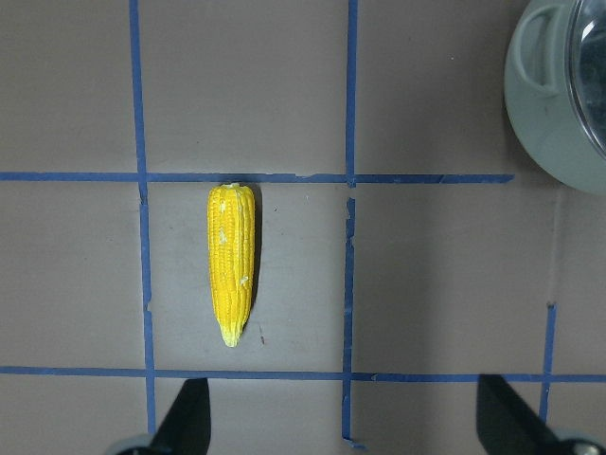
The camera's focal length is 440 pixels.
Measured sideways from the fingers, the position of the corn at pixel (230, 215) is 3.7 inches to the left.
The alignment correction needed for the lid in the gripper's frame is 8.7 inches to the right and 7.9 inches up.
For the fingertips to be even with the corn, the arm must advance 11.9 inches.
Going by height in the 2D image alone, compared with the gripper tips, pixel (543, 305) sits higher.
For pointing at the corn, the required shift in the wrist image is up.
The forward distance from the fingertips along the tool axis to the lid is 9.0 inches.
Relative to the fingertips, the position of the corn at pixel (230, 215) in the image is higher.
